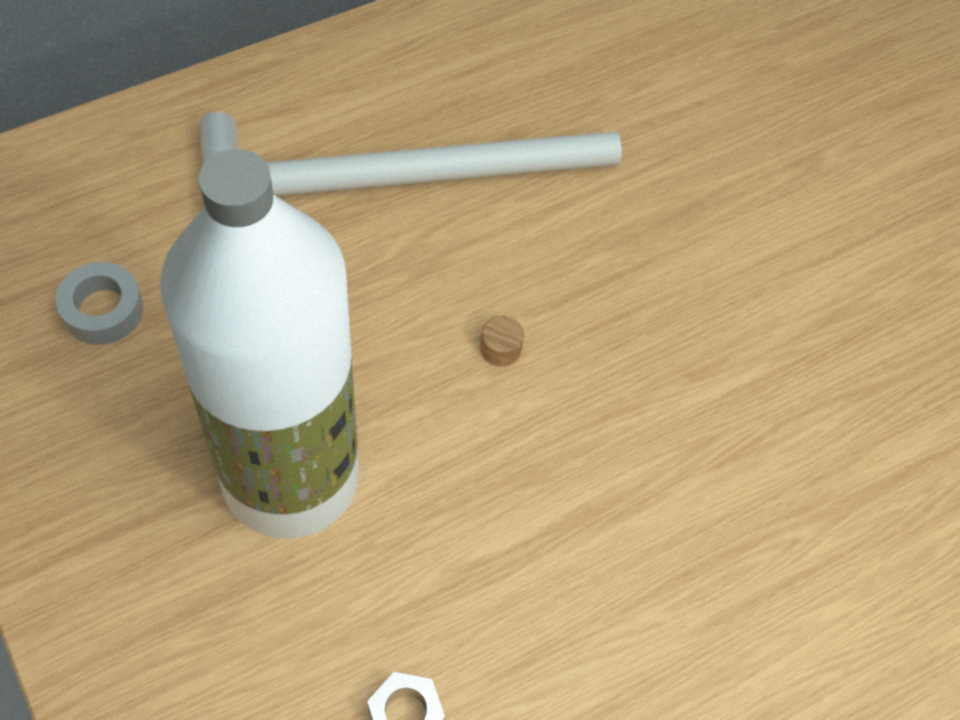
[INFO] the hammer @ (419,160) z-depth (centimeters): 89.6
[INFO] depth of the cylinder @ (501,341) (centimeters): 83.0
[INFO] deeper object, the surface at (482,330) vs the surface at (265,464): surface at (482,330)
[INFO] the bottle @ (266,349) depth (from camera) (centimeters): 57.4
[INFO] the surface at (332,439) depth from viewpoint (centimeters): 68.9
